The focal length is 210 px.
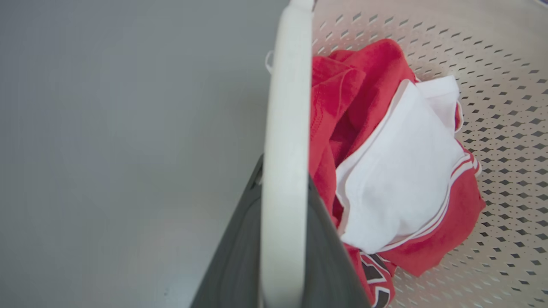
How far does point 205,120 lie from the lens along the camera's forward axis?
8.03 inches

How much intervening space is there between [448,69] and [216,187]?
0.244 meters

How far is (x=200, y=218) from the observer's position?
0.655 ft

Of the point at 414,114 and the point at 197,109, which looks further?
the point at 197,109

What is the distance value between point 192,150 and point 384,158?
163 mm

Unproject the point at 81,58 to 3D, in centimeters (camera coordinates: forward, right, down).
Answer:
(18.8, -18.1, -8.4)

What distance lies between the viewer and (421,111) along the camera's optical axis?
0.139 metres

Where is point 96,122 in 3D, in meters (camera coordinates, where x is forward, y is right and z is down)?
(0.186, -0.162, -0.022)

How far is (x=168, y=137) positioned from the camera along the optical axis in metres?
0.196

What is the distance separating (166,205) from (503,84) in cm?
33.7

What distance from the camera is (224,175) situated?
0.206m

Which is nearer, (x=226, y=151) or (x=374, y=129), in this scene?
(x=374, y=129)

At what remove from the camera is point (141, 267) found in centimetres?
18.7

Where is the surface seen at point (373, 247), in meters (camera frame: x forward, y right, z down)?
(0.139, 0.068, 0.068)

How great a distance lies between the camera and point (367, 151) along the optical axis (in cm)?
13.0

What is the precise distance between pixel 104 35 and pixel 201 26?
0.092m

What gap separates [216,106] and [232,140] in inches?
1.44

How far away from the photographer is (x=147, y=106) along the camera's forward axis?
19.5cm

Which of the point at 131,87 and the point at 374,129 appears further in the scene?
the point at 131,87

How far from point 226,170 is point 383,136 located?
141mm

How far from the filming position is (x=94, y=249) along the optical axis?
0.179m
